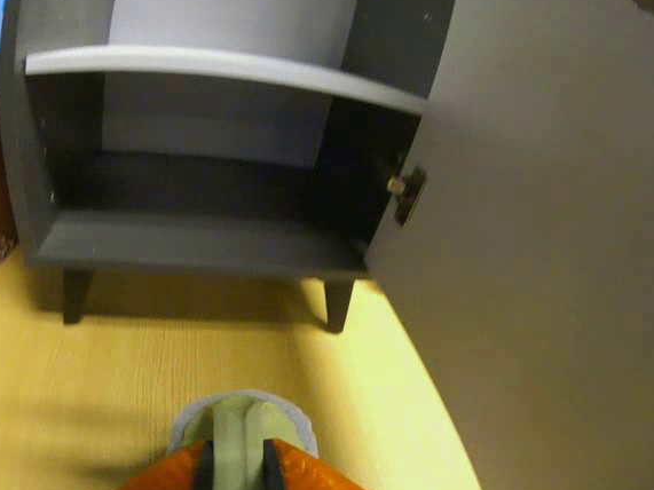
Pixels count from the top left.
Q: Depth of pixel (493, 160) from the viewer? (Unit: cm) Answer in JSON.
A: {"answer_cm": 24.2}
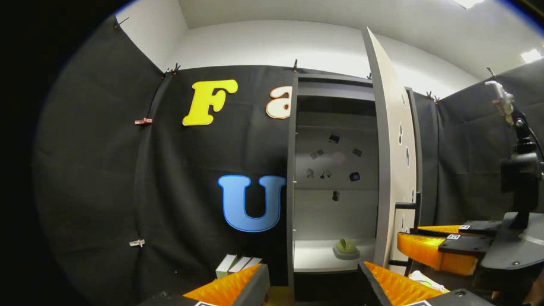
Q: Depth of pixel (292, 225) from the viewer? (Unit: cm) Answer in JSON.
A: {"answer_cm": 46.3}
